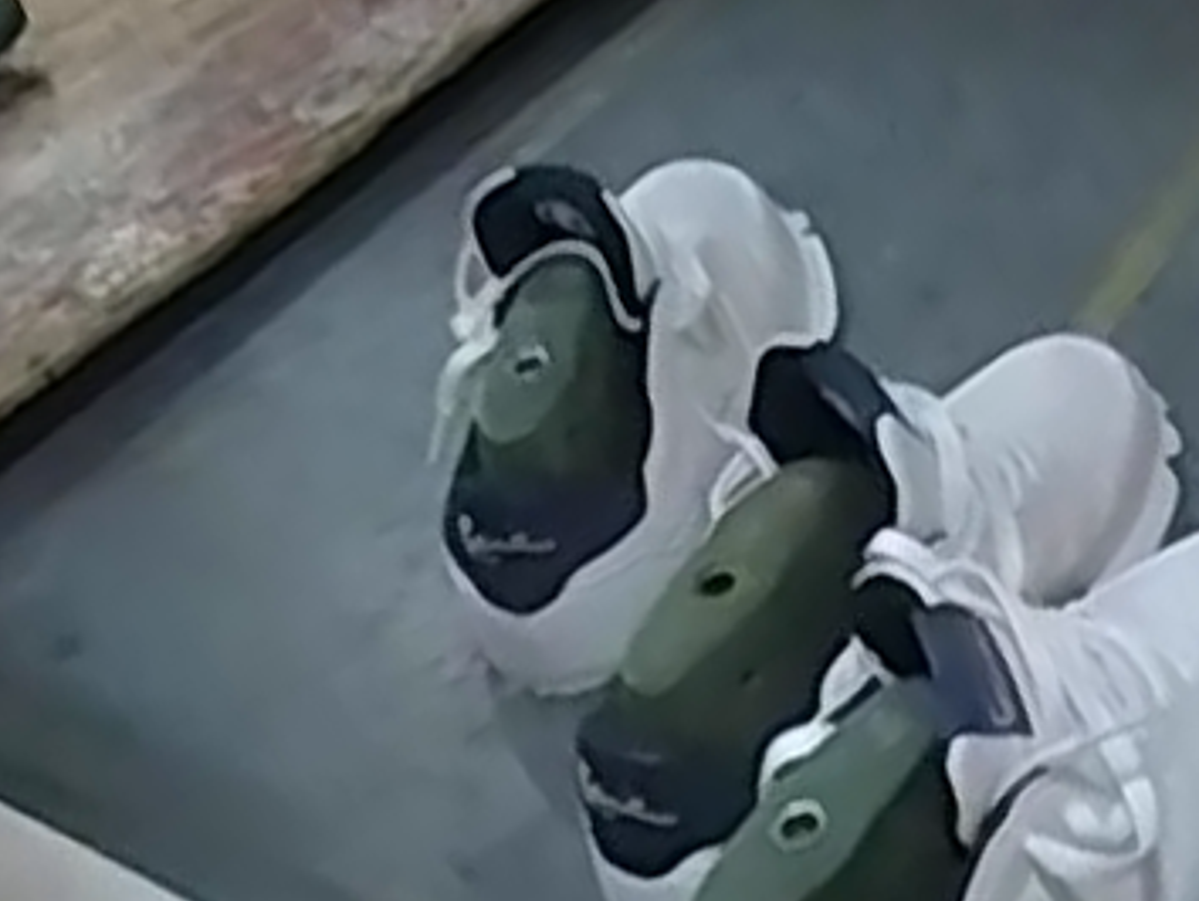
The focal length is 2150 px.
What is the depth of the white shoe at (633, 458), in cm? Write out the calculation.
Opposite edges: (571, 165), (571, 693)
Physical span parallel to the image plane ≈ 20.3 cm
Apparent span = 693 − 165 = 528 px
Depth = focal length × physical span / apparent span = 2150 × 20.3 / 528 = 82.7 cm
